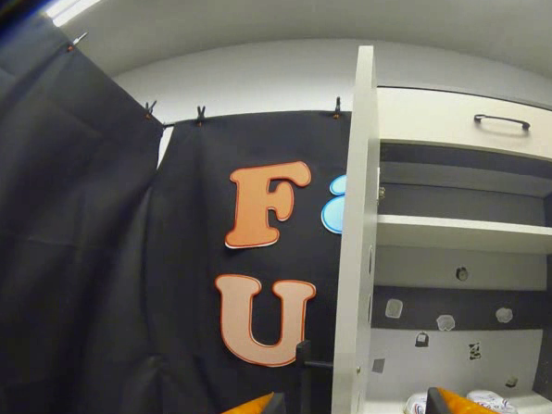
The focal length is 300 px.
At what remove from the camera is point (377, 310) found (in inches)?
25.44

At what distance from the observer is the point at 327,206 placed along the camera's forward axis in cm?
86.7

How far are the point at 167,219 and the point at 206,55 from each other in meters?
1.22

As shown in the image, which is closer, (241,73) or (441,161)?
(441,161)

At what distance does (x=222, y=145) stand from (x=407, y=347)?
0.95 m

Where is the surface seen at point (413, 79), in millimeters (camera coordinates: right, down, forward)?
(579, -718, 1172)

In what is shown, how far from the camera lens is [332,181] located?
2.945 ft

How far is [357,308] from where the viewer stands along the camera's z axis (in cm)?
18.2

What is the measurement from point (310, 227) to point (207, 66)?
49.83 inches

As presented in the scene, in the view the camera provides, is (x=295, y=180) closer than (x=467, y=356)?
No

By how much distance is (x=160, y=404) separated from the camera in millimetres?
725

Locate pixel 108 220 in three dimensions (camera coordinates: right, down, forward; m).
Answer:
(-0.540, 0.020, 0.838)

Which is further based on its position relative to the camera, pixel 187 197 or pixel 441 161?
pixel 187 197

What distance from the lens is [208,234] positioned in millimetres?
948

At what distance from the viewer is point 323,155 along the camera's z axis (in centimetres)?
94.3

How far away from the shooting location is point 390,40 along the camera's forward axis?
1318mm

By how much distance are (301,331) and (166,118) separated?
123.6 centimetres

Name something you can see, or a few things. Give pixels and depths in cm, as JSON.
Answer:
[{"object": "white shoe cabinet", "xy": [485, 121], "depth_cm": 46.0}]
